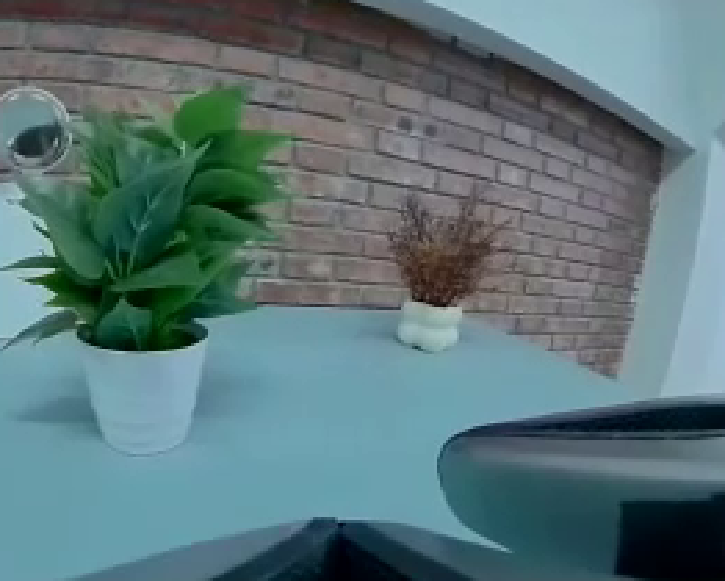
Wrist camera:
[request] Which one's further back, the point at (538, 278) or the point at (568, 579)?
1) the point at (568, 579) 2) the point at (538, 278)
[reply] 2
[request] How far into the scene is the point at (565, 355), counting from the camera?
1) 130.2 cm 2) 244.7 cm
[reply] 1
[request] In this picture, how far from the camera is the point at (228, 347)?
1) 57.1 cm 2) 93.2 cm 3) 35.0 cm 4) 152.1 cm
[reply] 1
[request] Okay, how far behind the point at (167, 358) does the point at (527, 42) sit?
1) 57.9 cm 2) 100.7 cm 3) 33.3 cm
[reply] 1
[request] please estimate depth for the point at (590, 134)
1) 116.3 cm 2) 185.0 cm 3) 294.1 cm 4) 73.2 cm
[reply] 1
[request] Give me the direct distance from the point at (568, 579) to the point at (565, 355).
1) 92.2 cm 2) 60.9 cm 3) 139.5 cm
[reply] 3
